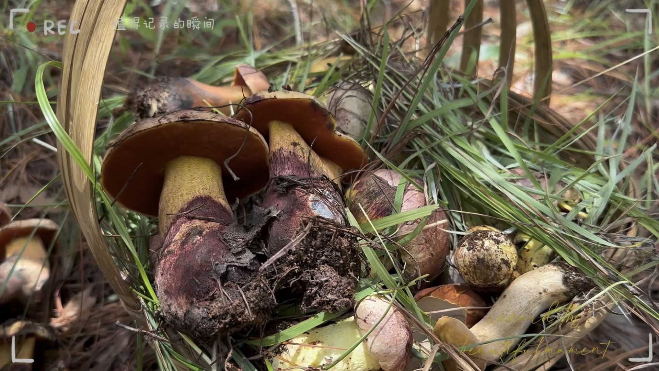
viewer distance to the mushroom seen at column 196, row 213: 313 mm
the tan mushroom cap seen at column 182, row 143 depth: 317 mm
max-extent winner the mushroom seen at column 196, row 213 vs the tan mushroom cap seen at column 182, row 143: the mushroom
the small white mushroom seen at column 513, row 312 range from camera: 326 mm
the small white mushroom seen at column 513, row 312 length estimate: 97 mm
